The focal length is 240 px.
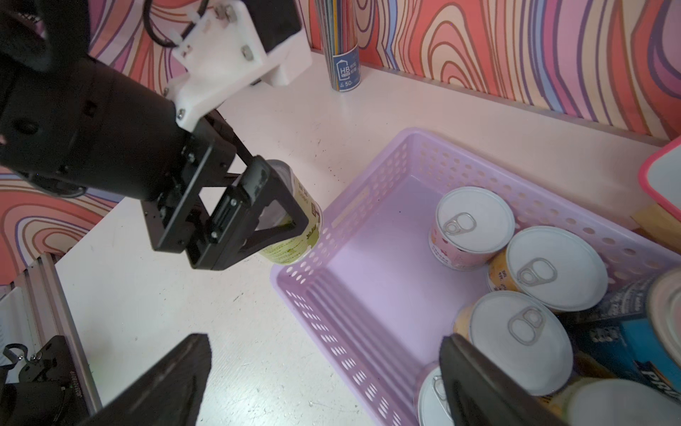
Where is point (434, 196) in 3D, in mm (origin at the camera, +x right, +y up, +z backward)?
(157, 22, -352)

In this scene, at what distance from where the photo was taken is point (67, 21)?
0.235ft

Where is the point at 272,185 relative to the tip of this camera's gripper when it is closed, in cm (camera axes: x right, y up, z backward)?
(-3.5, 6.5, -4.8)

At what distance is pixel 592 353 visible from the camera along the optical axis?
203 mm

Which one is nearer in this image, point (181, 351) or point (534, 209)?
point (181, 351)

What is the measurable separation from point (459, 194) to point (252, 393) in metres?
0.336

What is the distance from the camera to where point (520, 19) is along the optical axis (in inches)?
13.37

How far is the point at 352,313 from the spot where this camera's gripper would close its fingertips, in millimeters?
226

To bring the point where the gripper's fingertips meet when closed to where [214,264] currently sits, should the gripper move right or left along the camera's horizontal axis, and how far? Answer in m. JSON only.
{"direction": "left", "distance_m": 0.069}

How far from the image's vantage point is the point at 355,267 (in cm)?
33.3

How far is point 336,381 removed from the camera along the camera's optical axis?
27.9 cm

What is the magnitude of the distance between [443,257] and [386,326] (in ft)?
0.349

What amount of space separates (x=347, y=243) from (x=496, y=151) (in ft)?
0.875

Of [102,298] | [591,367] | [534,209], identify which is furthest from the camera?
[102,298]

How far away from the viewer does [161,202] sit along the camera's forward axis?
13.5 centimetres

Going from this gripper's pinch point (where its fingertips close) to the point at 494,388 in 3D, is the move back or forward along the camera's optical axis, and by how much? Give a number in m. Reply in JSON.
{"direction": "back", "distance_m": 0.028}

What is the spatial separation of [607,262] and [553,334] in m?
0.096

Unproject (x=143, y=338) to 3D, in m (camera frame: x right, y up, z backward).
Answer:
(-0.278, -0.178, -0.358)

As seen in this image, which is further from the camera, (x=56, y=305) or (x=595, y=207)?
(x=56, y=305)

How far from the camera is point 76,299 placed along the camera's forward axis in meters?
0.422

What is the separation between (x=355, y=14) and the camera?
1.620 feet

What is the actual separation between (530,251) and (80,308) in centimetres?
66.4

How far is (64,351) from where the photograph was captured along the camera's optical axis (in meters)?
0.371

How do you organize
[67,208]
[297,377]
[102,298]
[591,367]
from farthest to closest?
[67,208] > [102,298] > [297,377] > [591,367]

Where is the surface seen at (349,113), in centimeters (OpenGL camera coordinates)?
(4.1, 18.3, -47.7)

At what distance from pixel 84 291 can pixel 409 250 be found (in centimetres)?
56.3

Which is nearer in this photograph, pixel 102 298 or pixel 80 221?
pixel 102 298
